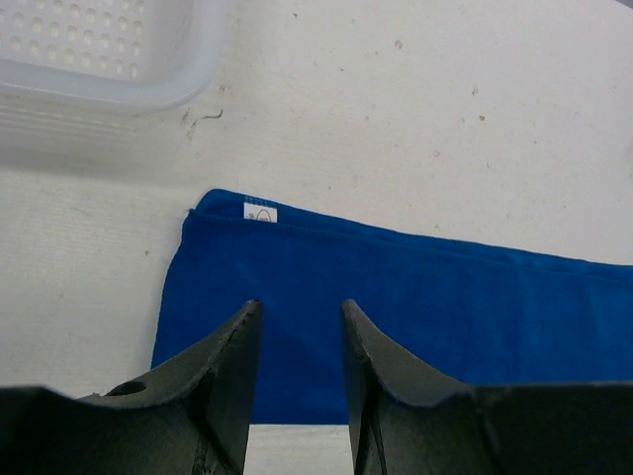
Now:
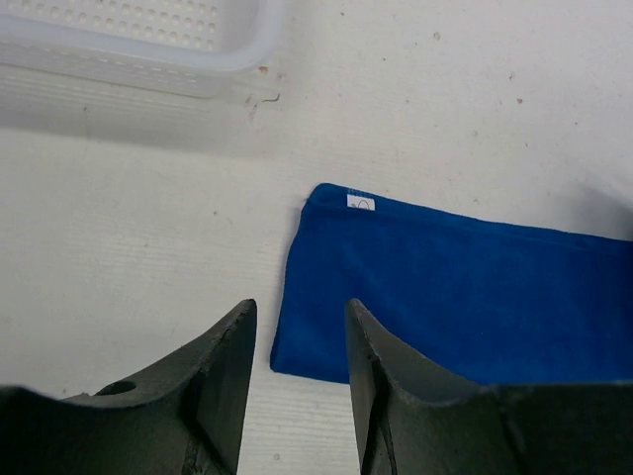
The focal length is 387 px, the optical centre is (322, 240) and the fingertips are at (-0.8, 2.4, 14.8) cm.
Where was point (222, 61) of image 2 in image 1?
[149, 95]
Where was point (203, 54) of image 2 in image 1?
[127, 86]
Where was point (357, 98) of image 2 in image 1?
[312, 114]
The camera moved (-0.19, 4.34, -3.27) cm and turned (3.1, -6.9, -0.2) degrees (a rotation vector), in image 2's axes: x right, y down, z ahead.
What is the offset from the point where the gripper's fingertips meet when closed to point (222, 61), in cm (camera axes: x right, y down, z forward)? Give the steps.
In image 1: (149, 95)
Lens distortion: small
Without the rotation = (149, 95) rotated by (-3.1, 6.9, 0.2) degrees = (205, 124)
Shift in y = 124 − 61 = 63 px
Pixels from centre = 124 − 240 = -116 px
Depth = (focal length × move down − pixels from centre × move ahead) ÷ shift = (387 × 4.34 − (-116) × (-3.27)) ÷ 63 = (1679.58 − 379.32) ÷ 63 = 1300.26 ÷ 63 = 20.6 cm
Right of the camera = (x − centre x) × depth ÷ focal length = (222 − 322) × 20.6 ÷ 387 = -5.3 cm
Down from the camera = (y − centre y) × depth ÷ focal length = (61 − 240) × 20.6 ÷ 387 = -9.5 cm
Offset = (right, down, depth) − fingertips = (-5.3, -9.5, 20.6) − (-0.8, 2.4, 14.8) = (-4.5, -11.9, 5.8) cm
If I closed now, would that point be between the fingertips? no
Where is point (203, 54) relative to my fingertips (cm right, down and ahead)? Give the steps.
In image 1: (127, 86)
Lens distortion: small
Without the rotation = (127, 86) rotated by (-3.1, 6.9, 0.2) degrees = (186, 116)
Shift in y = 116 − 54 = 62 px
Pixels from centre = 116 − 240 = -124 px
Depth = (focal length × move down − pixels from centre × move ahead) ÷ shift = (387 × 4.34 − (-124) × (-3.27)) ÷ 62 = (1679.58 − 405.48) ÷ 62 = 1274.1 ÷ 62 = 20.5 cm
Right of the camera = (x − centre x) × depth ÷ focal length = (203 − 322) × 20.5 ÷ 387 = -6.3 cm
Down from the camera = (y − centre y) × depth ÷ focal length = (54 − 240) × 20.5 ÷ 387 = -9.9 cm
Offset = (right, down, depth) − fingertips = (-6.3, -9.9, 20.5) − (-0.8, 2.4, 14.8) = (-5.5, -12.3, 5.7) cm
If I closed now, would that point be between the fingertips? no
